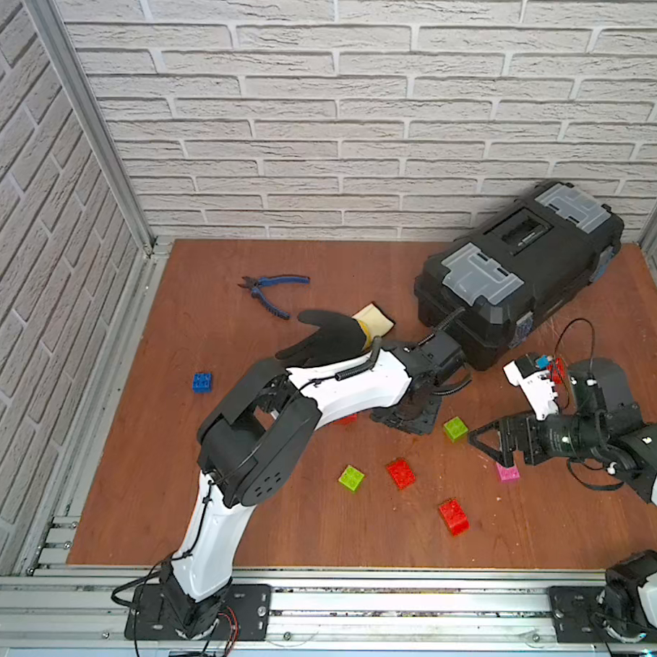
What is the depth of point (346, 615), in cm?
76.8
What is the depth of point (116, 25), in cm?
88.9
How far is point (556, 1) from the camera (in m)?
0.857
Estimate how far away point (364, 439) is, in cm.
92.9
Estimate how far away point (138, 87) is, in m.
0.974
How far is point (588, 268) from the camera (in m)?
1.024
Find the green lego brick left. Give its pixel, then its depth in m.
(350, 478), 0.869 m
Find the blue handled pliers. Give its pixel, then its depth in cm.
(256, 286), 112.5 cm
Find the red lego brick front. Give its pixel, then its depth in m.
(456, 520), 0.832 m
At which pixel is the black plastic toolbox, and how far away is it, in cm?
(476, 297), 90.5 cm
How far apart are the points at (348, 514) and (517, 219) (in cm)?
62.9
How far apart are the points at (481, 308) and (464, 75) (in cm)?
43.3
